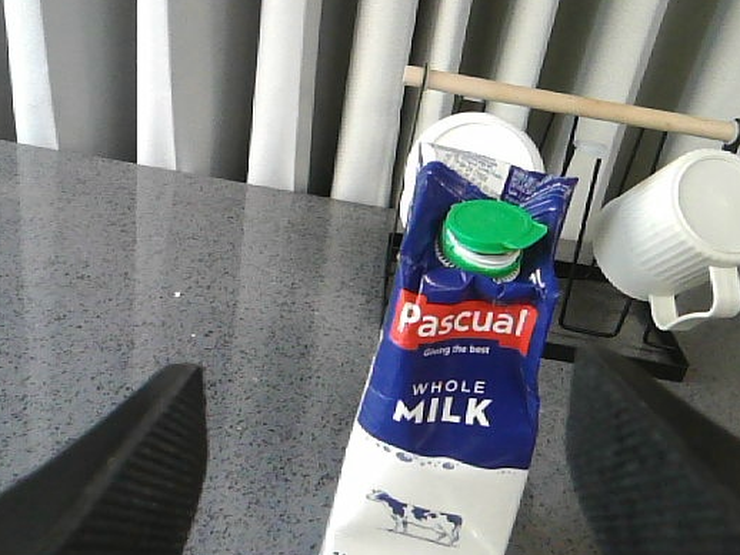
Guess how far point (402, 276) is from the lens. I'd say 23.4 centimetres.
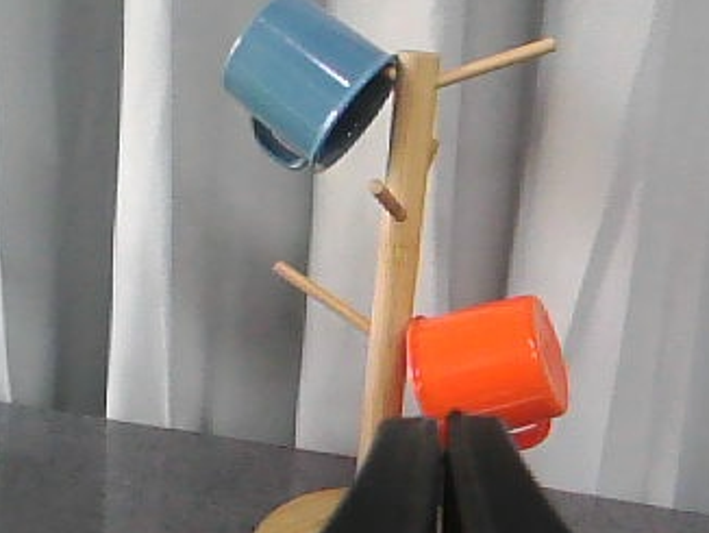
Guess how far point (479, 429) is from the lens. I'd say 10.7 centimetres.
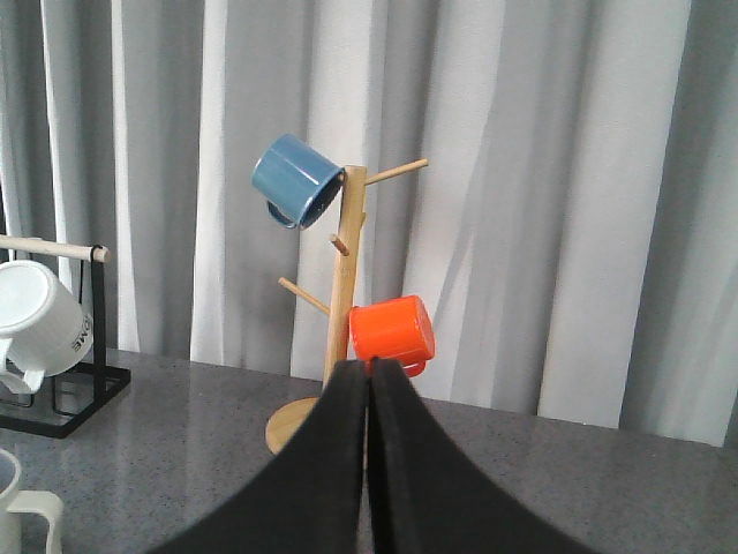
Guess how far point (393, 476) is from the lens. I'd say 7.2 centimetres.
